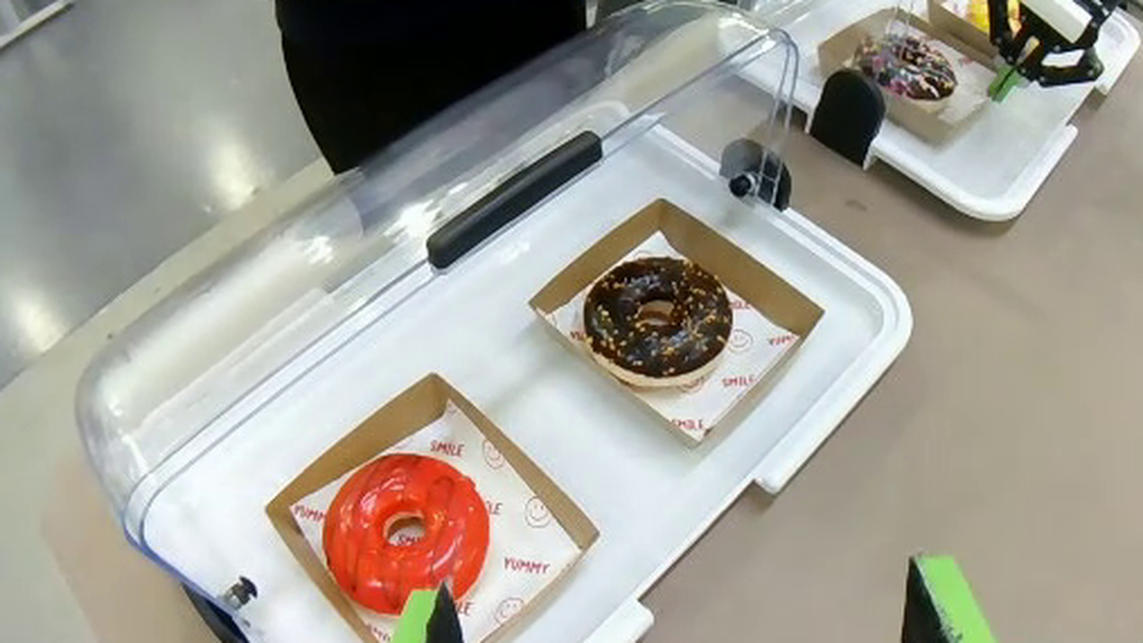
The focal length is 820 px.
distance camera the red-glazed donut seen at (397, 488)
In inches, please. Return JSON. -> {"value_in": 16.6}
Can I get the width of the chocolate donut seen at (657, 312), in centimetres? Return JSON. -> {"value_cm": 9.0}
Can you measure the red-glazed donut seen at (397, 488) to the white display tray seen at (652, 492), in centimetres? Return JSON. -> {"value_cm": 14.5}
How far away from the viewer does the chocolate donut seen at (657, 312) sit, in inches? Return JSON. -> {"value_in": 19.9}
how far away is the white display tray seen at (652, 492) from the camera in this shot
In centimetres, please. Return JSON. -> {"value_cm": 46.8}
